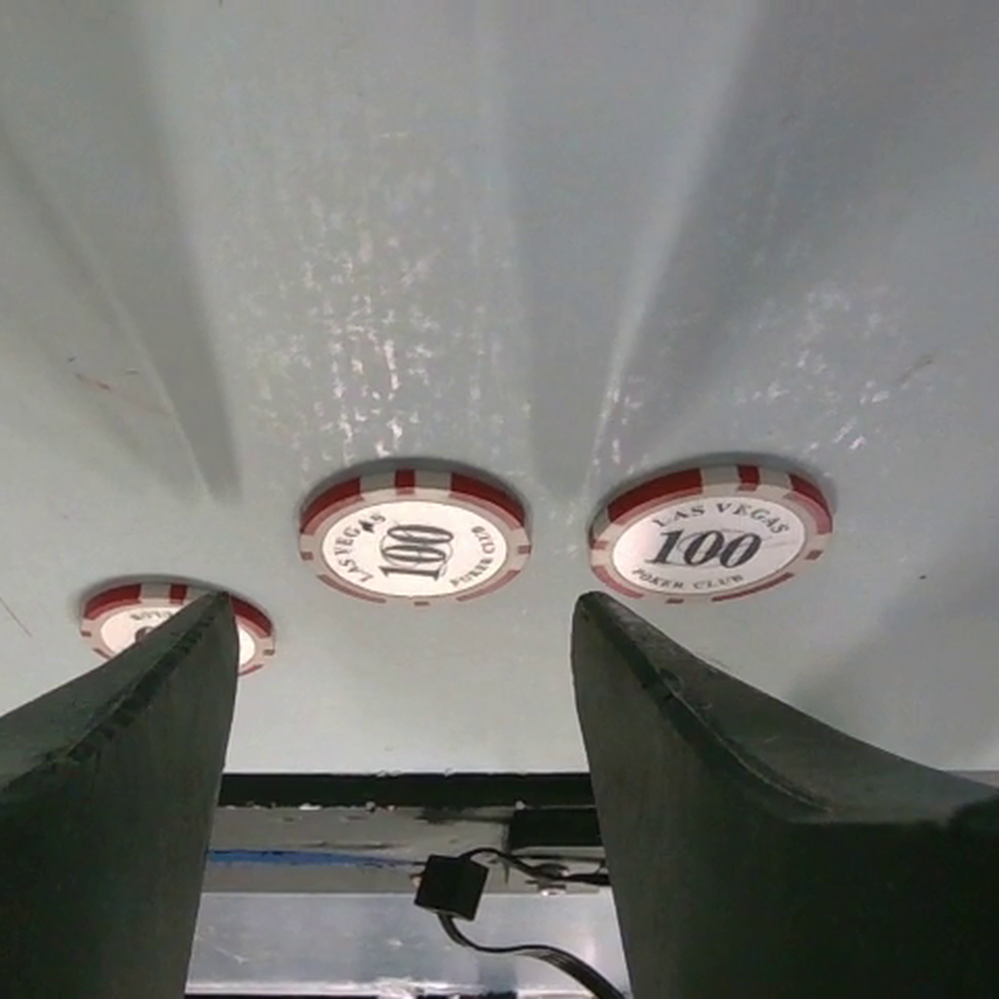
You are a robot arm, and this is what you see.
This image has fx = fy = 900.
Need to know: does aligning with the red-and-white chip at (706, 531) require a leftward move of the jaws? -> Nope
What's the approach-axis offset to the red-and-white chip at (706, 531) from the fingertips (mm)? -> Roughly 10mm
